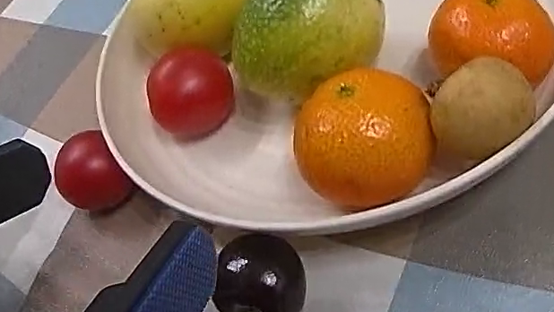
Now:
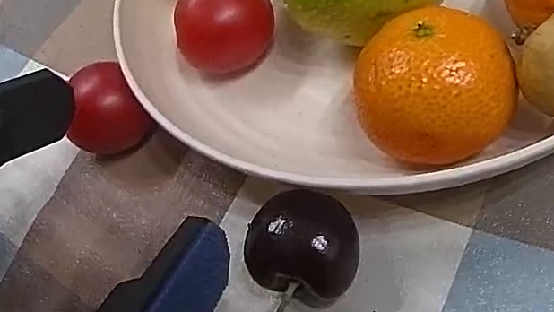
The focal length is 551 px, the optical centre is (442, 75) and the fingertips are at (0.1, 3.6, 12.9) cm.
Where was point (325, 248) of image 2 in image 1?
[274, 283]
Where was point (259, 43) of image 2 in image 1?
[221, 107]
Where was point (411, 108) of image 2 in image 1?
[336, 160]
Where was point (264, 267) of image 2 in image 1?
[226, 300]
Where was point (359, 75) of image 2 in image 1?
[297, 133]
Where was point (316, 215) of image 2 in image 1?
[267, 254]
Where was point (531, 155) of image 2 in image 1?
[446, 192]
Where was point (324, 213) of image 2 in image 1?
[274, 253]
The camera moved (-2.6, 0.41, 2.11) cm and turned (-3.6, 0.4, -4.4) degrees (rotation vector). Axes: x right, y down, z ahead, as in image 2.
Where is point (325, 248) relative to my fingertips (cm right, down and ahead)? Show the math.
In image 1: (274, 283)
Lens distortion: too large to triangulate
Depth: about 13.2 cm
Right of the camera: about -3.0 cm
Down from the camera: about 4.4 cm
Offset = (right, down, depth) - fingertips = (-3.0, 4.4, 13.2) - (0.1, 3.6, 12.9) = (-3.1, 0.8, 0.3) cm
Between the fingers? maybe
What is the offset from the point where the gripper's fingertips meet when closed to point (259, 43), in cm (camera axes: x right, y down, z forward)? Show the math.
In image 1: (221, 107)
Lens distortion: too large to triangulate
Depth: about 18.9 cm
Right of the camera: about -6.5 cm
Down from the camera: about -1.2 cm
Offset = (right, down, depth) - fingertips = (-6.5, -1.2, 18.9) - (0.1, 3.6, 12.9) = (-6.6, -4.8, 6.0) cm
Between the fingers? no
